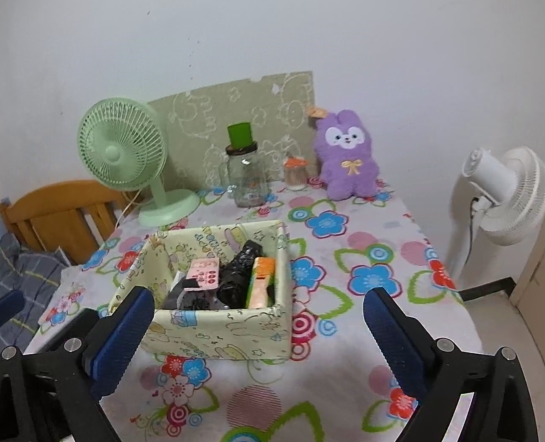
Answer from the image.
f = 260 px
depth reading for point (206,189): 73.5cm
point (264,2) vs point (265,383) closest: point (265,383)
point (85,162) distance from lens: 46.7cm
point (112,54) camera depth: 51.6cm
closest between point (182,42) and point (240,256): point (240,256)
